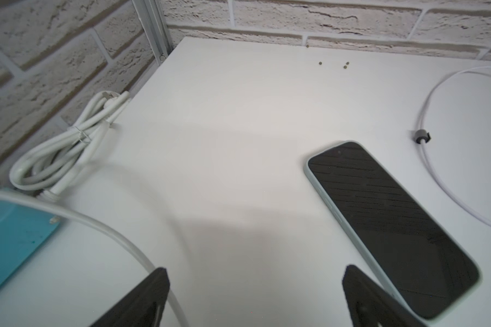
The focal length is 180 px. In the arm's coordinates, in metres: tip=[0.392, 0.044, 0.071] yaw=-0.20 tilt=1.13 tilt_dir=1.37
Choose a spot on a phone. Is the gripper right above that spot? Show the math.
Phone: at (424, 270)
Where the gripper would land: (258, 286)
Gap right in the picture ≈ 0.125 m
Gap up in the picture ≈ 0.008 m
Picture right, in the arm's axes = (cos(yaw), sin(yaw)) = (cos(-0.20), sin(-0.20)) = (0.980, -0.199)
Picture up, in the arm's axes = (-sin(yaw), cos(yaw)) = (0.199, 0.980)
Move = gap right * picture right + gap up * picture up = 0.125 * (0.980, -0.199) + 0.008 * (0.199, 0.980) = (0.124, -0.017) m
New position = tip + move = (0.392, 0.044) + (0.124, -0.017) = (0.516, 0.027) m
Length of the move = sqrt(0.124^2 + (-0.017)^2) = 0.125 m
Lined up (within 0.02 m)? 0.125 >= 0.02, so no
